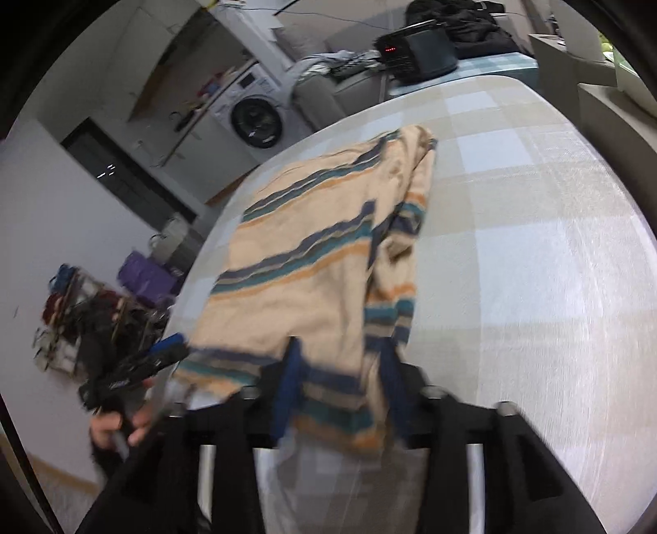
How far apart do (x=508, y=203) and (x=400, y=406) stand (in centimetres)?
16.8

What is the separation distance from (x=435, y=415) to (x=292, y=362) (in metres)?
0.058

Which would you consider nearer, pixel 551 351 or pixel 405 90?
pixel 551 351

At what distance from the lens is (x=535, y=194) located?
14.2 centimetres

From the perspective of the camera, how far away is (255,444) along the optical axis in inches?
2.41

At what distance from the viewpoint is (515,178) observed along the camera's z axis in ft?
0.523

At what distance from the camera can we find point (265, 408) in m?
0.070

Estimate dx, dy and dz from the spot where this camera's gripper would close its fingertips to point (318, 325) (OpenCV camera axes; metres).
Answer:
(-0.015, -0.009, 0.044)

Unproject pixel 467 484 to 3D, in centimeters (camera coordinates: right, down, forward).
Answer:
(2.9, 4.5, 3.8)

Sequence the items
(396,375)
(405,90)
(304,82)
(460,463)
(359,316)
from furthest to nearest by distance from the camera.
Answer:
1. (304,82)
2. (405,90)
3. (359,316)
4. (396,375)
5. (460,463)

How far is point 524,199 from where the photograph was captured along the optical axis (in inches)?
5.77

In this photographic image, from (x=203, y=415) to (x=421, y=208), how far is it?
0.650ft

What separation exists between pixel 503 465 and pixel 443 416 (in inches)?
0.98

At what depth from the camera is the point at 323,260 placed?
0.204m

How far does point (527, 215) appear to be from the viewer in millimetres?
139

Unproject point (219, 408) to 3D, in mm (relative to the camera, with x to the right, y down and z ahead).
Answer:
(-39, 40, 68)

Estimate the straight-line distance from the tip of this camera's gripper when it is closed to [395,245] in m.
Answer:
0.093

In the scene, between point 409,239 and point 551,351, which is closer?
point 551,351

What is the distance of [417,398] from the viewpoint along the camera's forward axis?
0.239 ft

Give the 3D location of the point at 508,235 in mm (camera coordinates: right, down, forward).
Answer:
(116, -34, 143)

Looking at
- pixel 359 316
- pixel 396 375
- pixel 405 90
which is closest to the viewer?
pixel 396 375

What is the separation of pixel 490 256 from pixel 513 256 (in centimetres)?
1.6

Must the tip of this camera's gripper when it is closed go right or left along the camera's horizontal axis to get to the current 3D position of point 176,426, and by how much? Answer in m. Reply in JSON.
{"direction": "left", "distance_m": 0.050}

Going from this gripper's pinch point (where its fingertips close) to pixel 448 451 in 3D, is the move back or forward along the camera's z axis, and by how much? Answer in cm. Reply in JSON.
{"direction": "back", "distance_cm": 8.0}

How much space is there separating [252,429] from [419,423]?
0.162 feet

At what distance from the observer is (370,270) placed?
0.173 m

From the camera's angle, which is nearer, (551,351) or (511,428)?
(511,428)
